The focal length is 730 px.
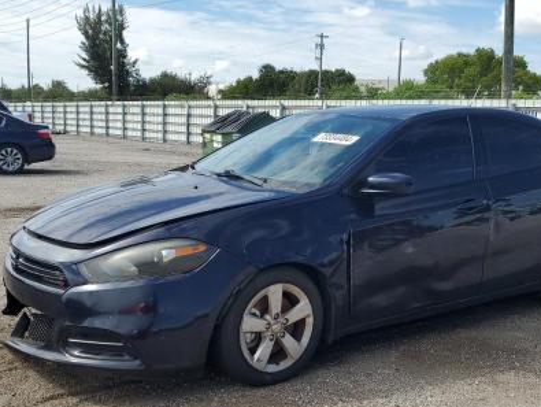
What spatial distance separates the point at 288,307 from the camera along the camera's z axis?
3954 millimetres

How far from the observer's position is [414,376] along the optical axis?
4.07 meters

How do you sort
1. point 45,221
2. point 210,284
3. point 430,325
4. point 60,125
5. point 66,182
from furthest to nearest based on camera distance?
point 60,125 > point 66,182 > point 430,325 > point 45,221 > point 210,284

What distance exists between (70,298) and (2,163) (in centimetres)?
1332

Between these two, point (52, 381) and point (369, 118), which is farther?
point (369, 118)

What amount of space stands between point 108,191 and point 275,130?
1.32m

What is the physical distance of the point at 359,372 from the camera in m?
4.14

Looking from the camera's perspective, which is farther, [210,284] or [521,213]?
[521,213]

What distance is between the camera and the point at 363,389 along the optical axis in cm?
387

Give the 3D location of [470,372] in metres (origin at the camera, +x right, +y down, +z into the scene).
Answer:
(1.17, 0.98, 4.15)

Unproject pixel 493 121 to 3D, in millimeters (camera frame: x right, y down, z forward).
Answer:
(1574, -580, 5111)

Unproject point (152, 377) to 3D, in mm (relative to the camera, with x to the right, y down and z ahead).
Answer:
(-583, 863, 3617)

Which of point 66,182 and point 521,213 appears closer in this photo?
point 521,213

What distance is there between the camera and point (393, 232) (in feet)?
14.1

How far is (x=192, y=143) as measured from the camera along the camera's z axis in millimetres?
30930

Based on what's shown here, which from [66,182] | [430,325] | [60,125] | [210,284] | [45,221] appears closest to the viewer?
[210,284]

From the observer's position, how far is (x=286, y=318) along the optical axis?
3921 millimetres

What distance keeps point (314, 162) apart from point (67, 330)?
1.78 metres

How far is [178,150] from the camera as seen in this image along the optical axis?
27.9 m

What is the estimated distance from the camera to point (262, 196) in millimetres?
4097

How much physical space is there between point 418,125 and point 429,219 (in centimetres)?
65

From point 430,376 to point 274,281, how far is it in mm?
1092

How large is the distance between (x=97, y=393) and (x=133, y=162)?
16.9 metres
